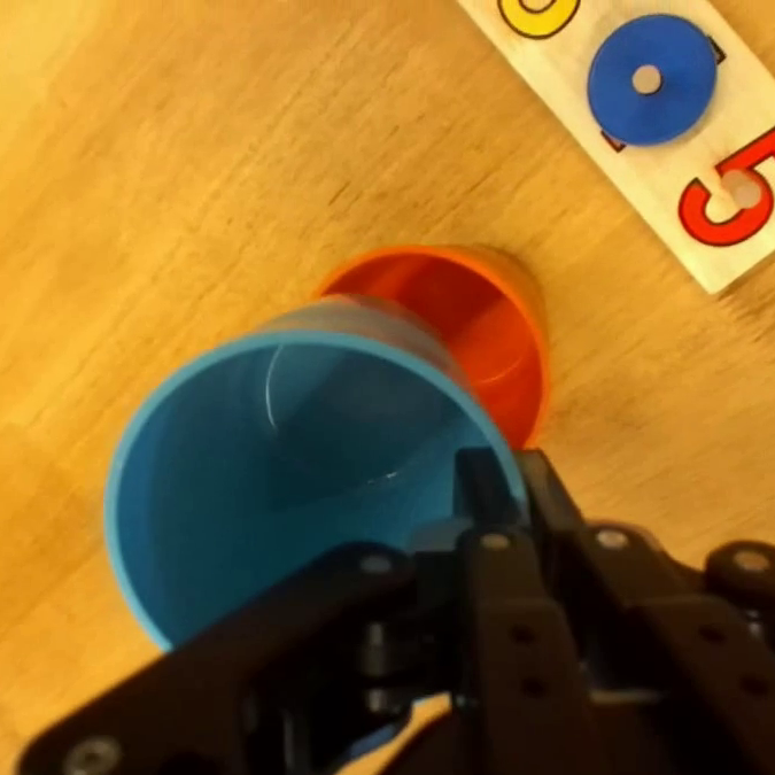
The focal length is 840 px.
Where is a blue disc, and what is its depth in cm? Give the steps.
Position in the image: (624, 105)
Edges: (589, 65), (713, 97)
Apparent size = √((713 - 589)² + (97 - 65)²) = 128 px
True size ≈ 3.8 cm
Distance from the camera = focal length × true size / apparent size = 840 × 3.8 / 128 = 24.9 cm
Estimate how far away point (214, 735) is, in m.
0.088
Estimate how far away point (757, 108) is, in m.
0.260
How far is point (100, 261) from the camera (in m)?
0.364
